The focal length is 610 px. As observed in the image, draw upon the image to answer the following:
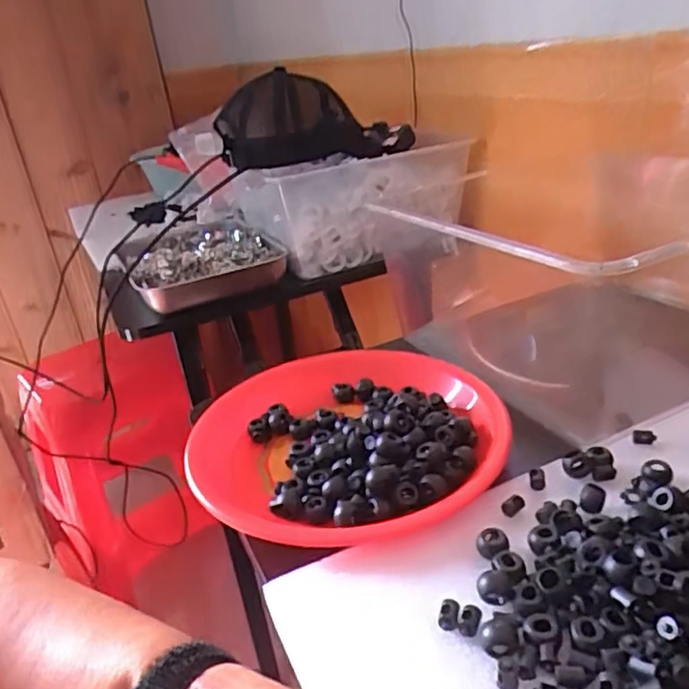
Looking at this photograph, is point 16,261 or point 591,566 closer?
point 591,566

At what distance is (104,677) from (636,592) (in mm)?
237

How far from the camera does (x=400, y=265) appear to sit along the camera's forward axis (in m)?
0.887

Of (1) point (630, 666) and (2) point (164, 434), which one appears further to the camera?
(2) point (164, 434)

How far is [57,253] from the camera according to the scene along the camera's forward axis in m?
1.447

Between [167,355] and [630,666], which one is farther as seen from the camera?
[167,355]

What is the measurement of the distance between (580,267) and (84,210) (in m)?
1.216

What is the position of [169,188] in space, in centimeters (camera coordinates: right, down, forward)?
(-32.9, -29.4, 115.1)

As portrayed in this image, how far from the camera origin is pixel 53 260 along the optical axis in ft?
4.789

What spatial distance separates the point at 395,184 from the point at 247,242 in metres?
0.224

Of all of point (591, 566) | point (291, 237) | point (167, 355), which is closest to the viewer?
point (591, 566)

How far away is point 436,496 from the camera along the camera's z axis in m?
0.378

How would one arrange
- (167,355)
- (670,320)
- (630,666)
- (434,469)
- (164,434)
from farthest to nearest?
(164,434), (167,355), (670,320), (434,469), (630,666)

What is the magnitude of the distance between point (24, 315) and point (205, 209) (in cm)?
75.5

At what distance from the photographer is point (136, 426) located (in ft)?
4.459

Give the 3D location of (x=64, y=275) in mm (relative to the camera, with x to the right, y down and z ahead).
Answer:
(-684, -168, 1493)

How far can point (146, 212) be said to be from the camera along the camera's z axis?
46.83 inches

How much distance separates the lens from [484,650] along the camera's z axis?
0.958ft

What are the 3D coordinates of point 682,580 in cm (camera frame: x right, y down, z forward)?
(15.6, 10.9, 28.2)

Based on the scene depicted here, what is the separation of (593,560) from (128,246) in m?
0.797

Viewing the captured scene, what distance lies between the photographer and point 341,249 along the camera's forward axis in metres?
0.807

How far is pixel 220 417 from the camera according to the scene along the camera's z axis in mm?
486

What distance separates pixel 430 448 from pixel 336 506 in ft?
0.232
